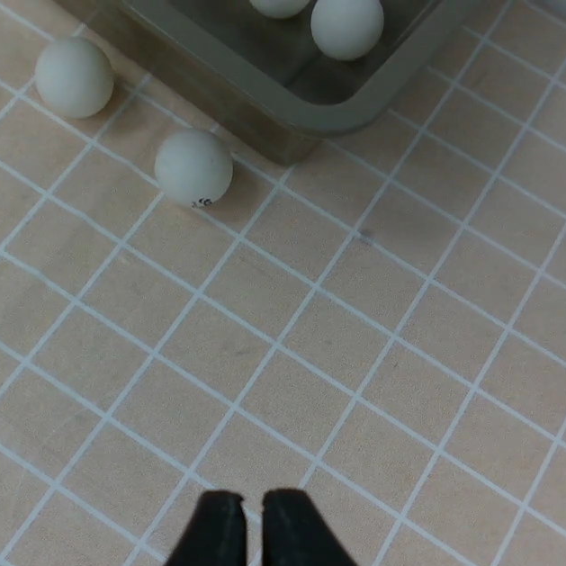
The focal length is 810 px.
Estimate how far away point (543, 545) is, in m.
0.394
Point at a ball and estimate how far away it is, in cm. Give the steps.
Location: (73, 66)
Opposite edges: (74, 37), (74, 118)
Apparent size = 118 - 37 = 81 px
Real size ~ 3.9 cm
Distance from the camera = focal length * real size / apparent size = 810 * 3.9 / 81 = 39.0 cm
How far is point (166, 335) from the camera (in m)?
0.407
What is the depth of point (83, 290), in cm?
41.0
